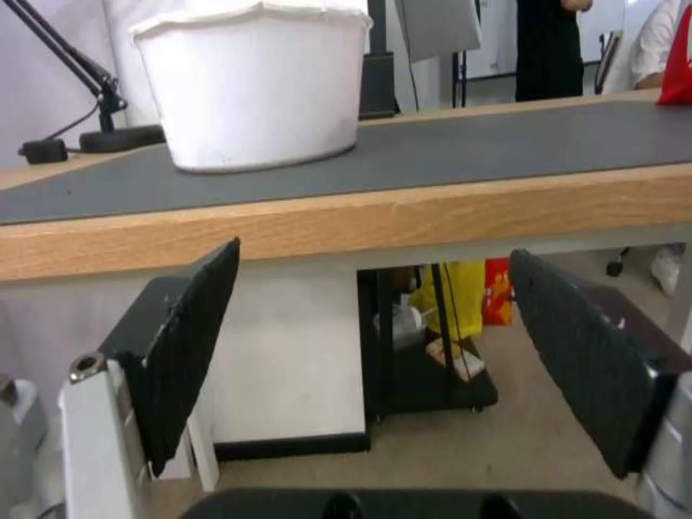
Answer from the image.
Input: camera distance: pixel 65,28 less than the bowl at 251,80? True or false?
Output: False.
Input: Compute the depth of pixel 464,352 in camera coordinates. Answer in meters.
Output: Pixel 464,352 sits about 1.297 m away.
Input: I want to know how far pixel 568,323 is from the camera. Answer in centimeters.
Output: Its depth is about 9.5 cm.
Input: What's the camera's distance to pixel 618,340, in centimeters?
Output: The camera is 8.0 cm from pixel 618,340.
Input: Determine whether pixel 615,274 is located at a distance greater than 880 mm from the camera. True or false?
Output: True.
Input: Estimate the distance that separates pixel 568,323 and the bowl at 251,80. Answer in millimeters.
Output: Around 255 mm, point to point.
